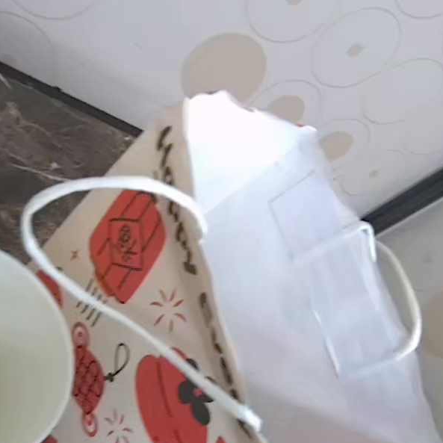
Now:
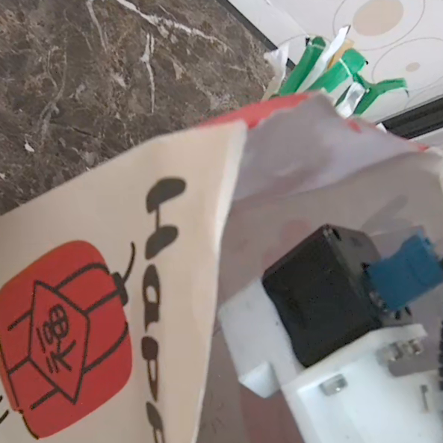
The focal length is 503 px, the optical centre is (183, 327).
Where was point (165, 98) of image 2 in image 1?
hidden
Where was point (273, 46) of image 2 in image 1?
hidden
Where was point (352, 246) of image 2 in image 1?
moved
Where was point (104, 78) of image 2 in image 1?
hidden
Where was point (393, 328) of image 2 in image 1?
moved
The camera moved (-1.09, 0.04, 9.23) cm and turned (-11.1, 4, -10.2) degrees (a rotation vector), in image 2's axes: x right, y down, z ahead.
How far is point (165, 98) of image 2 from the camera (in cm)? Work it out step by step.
In image 1: hidden, so can't triangulate
Depth ≈ 46.3 cm
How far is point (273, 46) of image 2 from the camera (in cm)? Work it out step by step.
In image 1: hidden, so can't triangulate
Depth ≈ 63.8 cm
